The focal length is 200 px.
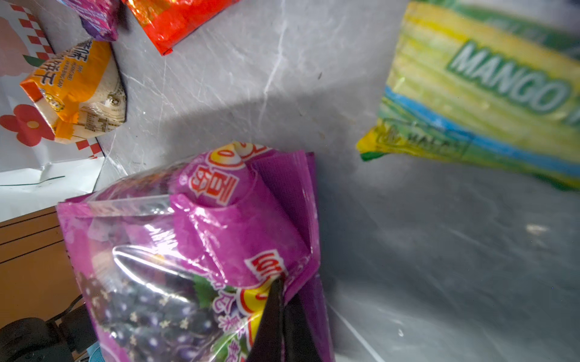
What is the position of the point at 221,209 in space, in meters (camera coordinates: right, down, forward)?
(-0.023, 0.012, 0.076)

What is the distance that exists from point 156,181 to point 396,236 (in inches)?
4.35

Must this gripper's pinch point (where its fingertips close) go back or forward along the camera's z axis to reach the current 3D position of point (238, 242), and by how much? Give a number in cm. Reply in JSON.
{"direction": "back", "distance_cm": 1.7}

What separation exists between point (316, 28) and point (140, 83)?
0.522 ft

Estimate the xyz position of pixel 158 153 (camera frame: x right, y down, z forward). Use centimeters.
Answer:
(-11.1, -1.8, 18.2)

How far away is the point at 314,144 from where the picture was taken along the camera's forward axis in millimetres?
102

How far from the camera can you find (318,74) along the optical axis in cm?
9.3

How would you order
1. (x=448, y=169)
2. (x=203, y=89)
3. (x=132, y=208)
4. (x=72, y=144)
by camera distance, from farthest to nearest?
(x=72, y=144), (x=203, y=89), (x=132, y=208), (x=448, y=169)

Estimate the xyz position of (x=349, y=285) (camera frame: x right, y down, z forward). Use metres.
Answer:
(0.035, 0.055, 0.109)

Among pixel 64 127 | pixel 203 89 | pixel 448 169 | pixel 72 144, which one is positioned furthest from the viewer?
pixel 72 144

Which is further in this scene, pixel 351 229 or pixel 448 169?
pixel 351 229

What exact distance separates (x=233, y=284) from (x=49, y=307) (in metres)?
0.774

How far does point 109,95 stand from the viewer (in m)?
0.176

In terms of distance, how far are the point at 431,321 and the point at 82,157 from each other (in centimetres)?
33.9

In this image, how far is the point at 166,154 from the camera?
0.175m

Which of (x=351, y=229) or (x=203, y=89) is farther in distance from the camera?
(x=203, y=89)

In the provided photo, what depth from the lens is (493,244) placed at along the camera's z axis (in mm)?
74

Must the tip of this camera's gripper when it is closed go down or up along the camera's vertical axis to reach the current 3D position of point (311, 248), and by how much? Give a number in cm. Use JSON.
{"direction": "up", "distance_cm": 2.0}

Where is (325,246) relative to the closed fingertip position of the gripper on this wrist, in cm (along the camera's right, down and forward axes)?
(2.4, -1.4, 1.7)

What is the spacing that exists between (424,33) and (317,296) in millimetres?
100

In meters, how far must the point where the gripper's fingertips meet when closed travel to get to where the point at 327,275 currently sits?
0.034

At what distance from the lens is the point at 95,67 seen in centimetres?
16.7

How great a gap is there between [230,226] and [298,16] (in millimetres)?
90

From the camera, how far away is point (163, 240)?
8.9 centimetres

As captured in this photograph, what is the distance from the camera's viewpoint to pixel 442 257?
0.083 m

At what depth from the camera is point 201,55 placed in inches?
5.04

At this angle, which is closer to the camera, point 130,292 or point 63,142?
point 130,292
